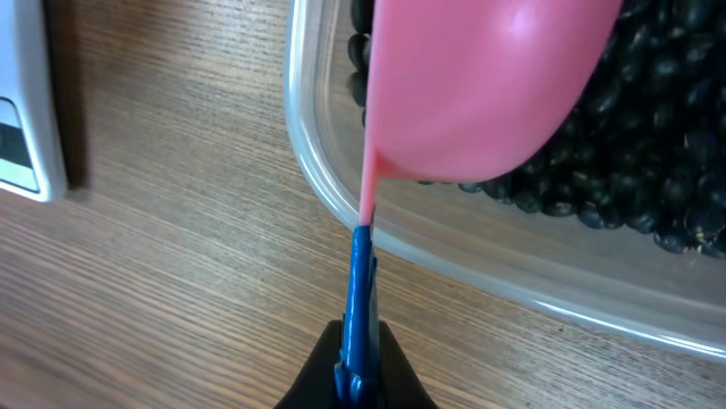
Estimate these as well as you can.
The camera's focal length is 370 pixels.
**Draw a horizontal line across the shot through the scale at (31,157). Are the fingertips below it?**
Yes.

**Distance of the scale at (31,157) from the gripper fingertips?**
221 mm.

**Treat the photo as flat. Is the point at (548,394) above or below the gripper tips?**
Below.

